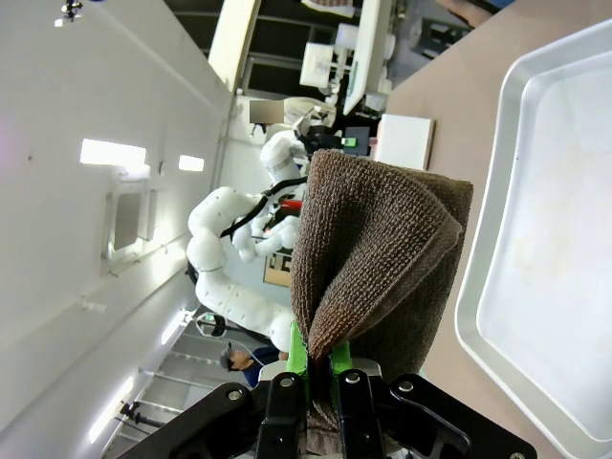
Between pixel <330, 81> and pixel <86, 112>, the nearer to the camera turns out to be pixel <86, 112>.
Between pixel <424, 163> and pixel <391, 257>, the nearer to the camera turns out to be pixel <391, 257>.
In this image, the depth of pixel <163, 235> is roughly 12.8 feet.
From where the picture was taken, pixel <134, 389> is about 11.0 feet away.
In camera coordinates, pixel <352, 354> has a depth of 0.4 feet.
